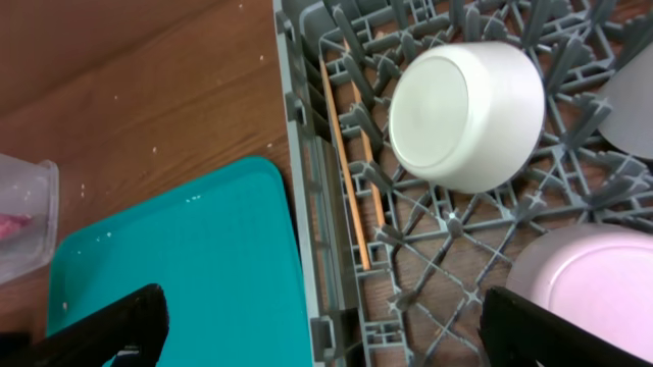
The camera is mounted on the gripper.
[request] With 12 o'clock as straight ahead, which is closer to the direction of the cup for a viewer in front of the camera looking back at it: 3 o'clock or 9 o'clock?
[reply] 9 o'clock
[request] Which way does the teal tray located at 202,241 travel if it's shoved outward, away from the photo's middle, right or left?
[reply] left
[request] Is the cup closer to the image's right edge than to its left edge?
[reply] yes
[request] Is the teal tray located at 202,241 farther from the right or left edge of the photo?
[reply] right
